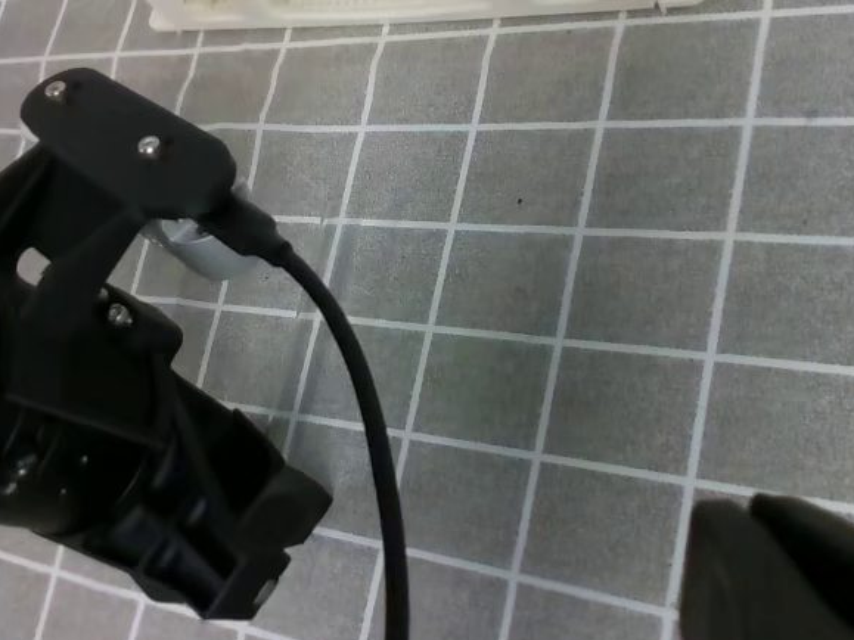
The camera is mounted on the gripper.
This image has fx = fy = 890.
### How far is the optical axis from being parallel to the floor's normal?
30°.

